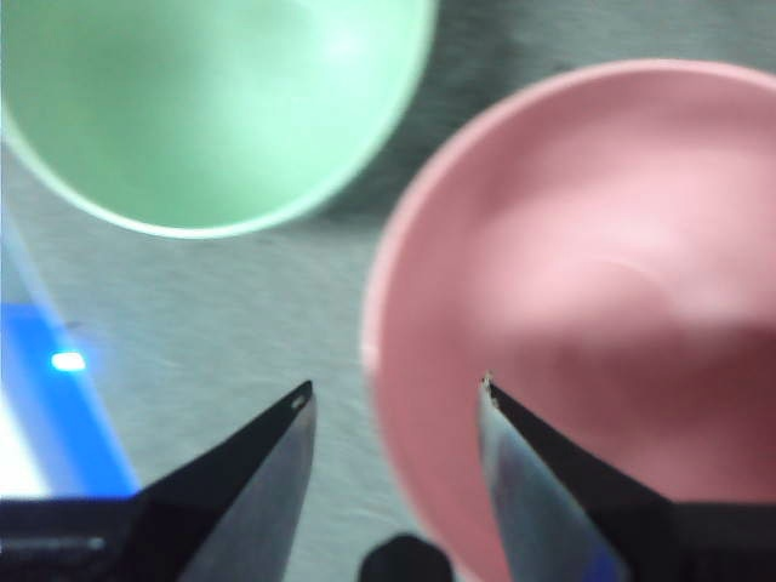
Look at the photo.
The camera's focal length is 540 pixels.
L/R of the red bowl near (582, 315) w.r.t. gripper: right
the green bowl near (207, 109) separation from fingertips: 7.0 inches
